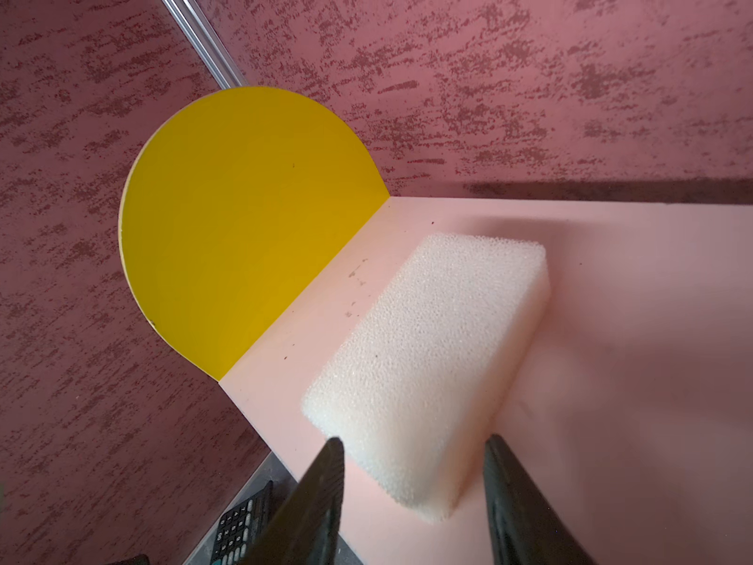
Measured at the fingertips, my distance to the white sponge @ (406, 393) is 28 millimeters.
